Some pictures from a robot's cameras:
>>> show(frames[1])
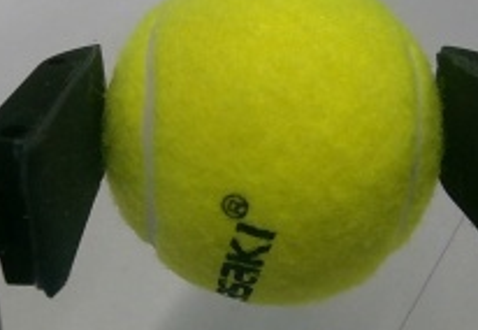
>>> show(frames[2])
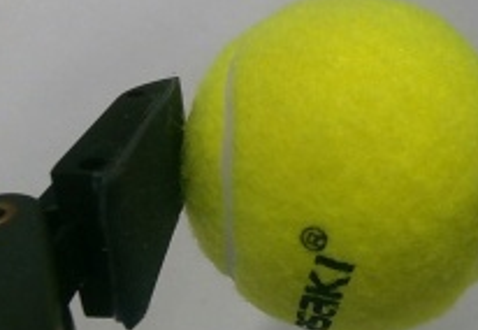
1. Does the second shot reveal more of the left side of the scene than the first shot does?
Yes.
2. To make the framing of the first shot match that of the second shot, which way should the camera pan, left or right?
Left.
